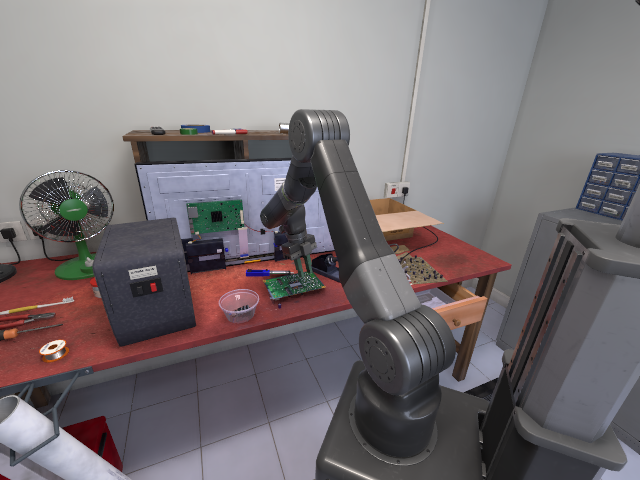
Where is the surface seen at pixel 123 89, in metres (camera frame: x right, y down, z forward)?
(-0.775, -0.593, 1.180)

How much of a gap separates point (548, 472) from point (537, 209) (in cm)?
205.8

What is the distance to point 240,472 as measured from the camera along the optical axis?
4.020ft

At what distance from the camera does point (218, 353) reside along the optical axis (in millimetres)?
1808

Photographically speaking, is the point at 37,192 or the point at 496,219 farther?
the point at 496,219

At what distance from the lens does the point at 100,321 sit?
925 mm

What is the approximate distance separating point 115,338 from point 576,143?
8.000ft

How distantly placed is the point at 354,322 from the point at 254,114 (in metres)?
1.471

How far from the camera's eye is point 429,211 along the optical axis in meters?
2.075

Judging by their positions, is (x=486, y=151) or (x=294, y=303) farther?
(x=486, y=151)

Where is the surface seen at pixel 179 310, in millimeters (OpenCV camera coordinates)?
(-397, 199, 846)

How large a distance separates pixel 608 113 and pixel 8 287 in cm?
285.9

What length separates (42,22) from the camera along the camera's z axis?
1028mm

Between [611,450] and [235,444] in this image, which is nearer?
[611,450]

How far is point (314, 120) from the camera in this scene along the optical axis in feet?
1.823

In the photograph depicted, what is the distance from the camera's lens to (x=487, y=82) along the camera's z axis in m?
1.852

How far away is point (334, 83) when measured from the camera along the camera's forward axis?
4.891 feet

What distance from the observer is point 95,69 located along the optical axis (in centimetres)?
112.6

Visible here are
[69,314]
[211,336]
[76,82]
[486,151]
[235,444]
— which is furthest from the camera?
[486,151]

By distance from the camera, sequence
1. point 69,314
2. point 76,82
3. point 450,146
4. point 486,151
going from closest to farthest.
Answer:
point 69,314, point 76,82, point 450,146, point 486,151

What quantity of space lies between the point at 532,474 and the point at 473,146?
6.564ft

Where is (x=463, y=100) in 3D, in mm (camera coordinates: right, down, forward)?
(878, -854, 1833)

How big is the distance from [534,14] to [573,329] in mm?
2288
